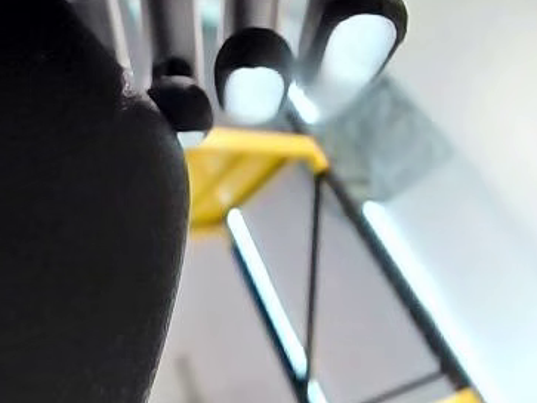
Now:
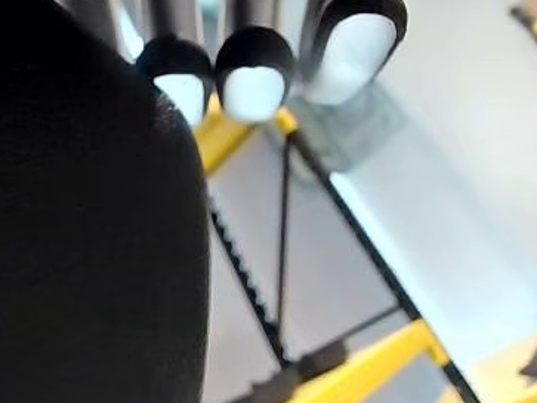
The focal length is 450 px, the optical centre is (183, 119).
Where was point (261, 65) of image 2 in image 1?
moved
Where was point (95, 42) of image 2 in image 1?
on the gripper
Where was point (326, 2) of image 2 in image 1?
on the gripper
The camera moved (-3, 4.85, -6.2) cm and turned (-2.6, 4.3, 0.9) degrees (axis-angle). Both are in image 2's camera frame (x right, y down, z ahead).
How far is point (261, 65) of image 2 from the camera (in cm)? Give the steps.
Match in image 1: it moved, so can't triangulate
Estimated depth ≈ 10.9 cm
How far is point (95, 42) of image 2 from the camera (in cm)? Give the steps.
Match in image 1: it moves with the camera, so can't triangulate
Estimated depth ≈ 7.9 cm
